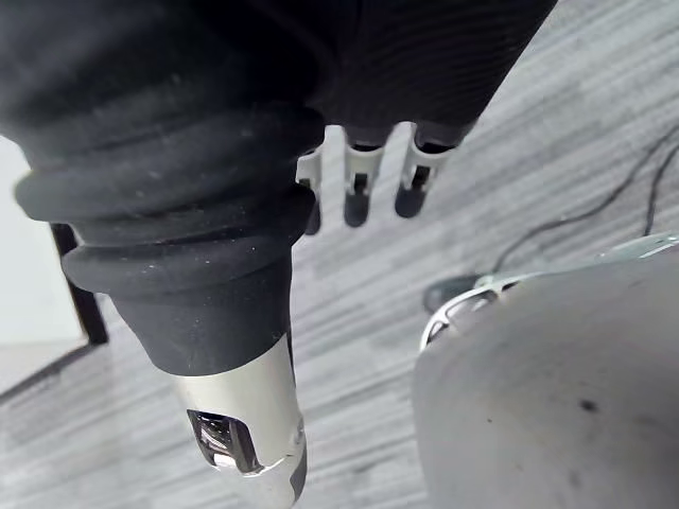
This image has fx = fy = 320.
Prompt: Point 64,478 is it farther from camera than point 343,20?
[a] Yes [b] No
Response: a

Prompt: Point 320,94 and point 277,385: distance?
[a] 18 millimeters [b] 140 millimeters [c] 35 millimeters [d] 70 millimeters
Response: d

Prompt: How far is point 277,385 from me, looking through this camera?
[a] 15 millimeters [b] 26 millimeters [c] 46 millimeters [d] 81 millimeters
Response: d

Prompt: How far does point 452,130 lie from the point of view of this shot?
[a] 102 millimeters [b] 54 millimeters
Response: a

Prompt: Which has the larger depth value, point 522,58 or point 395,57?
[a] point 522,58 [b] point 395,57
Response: a

